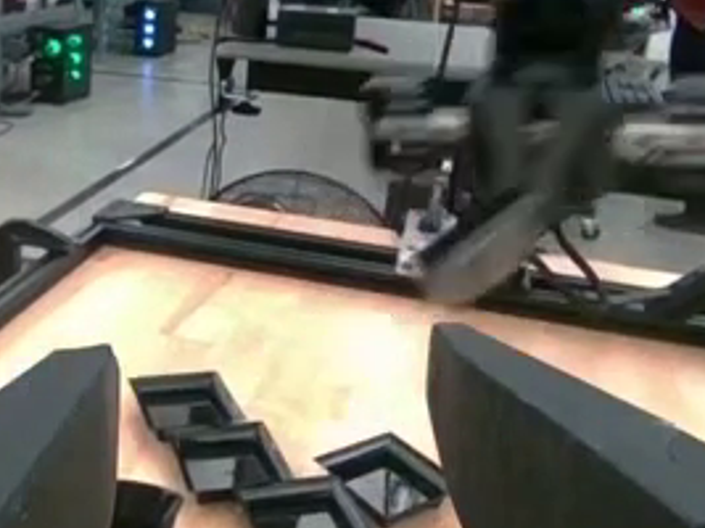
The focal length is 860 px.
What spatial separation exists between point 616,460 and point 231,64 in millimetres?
1224

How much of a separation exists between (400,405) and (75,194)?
125.48 inches

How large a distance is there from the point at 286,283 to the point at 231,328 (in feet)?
0.353

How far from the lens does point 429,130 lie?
46.8cm

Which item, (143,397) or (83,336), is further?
(83,336)

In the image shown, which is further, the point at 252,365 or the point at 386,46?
the point at 386,46

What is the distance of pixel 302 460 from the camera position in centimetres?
53.2

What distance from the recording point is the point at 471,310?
2.569 ft

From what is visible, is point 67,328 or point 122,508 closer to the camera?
point 122,508

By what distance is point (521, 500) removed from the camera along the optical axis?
0.288 feet

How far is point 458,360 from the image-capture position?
0.329ft

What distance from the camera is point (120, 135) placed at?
14.485ft

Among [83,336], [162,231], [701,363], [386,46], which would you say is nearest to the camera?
[83,336]

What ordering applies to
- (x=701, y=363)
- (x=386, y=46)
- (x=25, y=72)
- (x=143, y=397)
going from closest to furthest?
(x=143, y=397), (x=701, y=363), (x=386, y=46), (x=25, y=72)

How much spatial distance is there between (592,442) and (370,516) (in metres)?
0.426

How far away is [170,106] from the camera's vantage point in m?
5.103

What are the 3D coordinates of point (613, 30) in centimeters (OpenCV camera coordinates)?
(12.5, -11.5, 44.4)

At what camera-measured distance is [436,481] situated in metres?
0.521

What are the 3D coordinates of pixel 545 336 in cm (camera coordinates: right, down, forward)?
(15.2, 5.8, 74.6)

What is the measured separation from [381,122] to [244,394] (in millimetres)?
221

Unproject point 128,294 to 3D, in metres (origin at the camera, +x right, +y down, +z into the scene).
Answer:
(-0.192, 0.027, 0.712)

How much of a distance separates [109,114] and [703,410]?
15.067 feet

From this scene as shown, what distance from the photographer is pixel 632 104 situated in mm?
441
